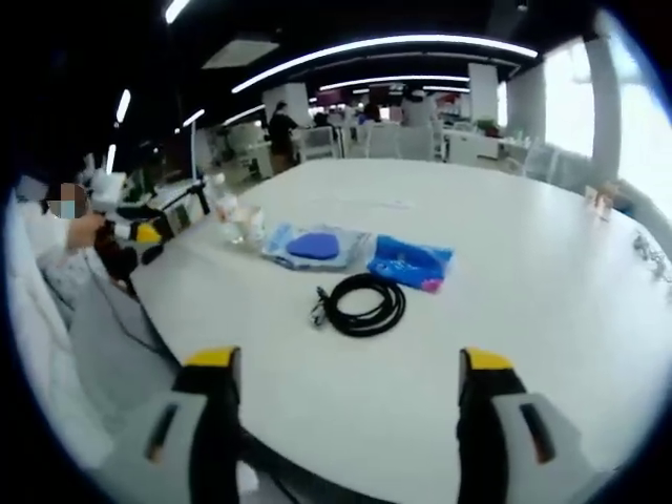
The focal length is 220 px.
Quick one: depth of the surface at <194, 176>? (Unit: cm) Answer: The depth is 62 centimetres.
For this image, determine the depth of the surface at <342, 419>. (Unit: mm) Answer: About 180 millimetres from the camera.
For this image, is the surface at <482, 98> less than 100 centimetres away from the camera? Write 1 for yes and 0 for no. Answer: 0
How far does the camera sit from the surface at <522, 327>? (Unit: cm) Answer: Depth: 22 centimetres.
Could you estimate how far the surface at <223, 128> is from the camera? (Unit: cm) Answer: The camera is 433 centimetres from the surface at <223, 128>.
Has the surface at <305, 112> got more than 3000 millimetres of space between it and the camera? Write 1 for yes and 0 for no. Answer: 1
